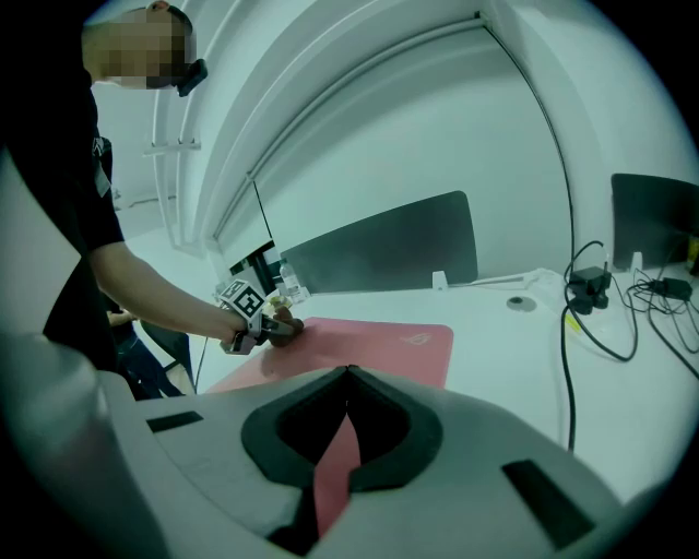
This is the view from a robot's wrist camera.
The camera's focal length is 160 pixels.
Of the point at x=468, y=301 and the point at x=291, y=219, the one nearer the lens is the point at x=468, y=301.
The point at x=393, y=147 is at a depth of 576 mm.
Checking the point at x=229, y=169 against the point at x=277, y=297, the one with less depth is the point at x=277, y=297.
